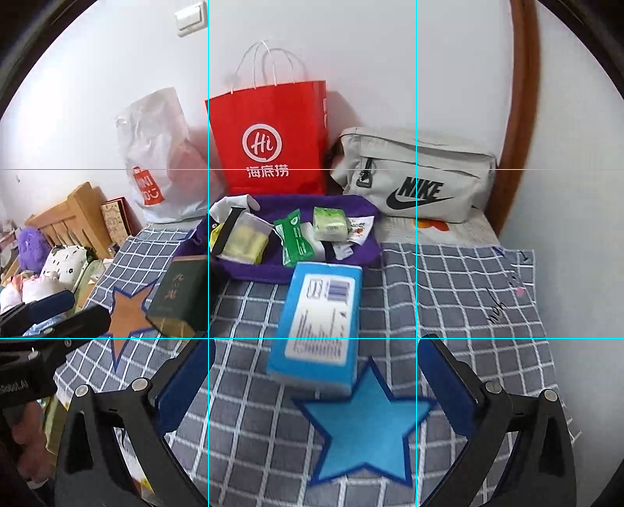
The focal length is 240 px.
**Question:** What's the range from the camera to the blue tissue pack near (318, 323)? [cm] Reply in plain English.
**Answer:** 26.0 cm from the camera.

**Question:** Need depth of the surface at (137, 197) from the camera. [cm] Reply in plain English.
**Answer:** Around 46.7 cm.

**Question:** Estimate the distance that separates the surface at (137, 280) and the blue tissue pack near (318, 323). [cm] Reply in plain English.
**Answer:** Roughly 40.4 cm in a straight line.

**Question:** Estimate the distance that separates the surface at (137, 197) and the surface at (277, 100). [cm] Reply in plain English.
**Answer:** ~41.6 cm

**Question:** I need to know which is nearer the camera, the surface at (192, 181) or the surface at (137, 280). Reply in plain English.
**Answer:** That's the surface at (137, 280).

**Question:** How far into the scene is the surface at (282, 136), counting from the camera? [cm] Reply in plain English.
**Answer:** 41.7 cm from the camera.

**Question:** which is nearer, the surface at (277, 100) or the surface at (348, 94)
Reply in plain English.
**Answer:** The surface at (277, 100) sits closer.

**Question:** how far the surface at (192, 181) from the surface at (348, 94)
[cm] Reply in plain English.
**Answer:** I'd say 40.2 cm.

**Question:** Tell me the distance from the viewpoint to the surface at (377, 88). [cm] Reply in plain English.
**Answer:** 42.0 cm from the camera.

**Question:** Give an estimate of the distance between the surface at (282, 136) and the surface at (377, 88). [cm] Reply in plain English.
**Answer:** roughly 25.0 cm

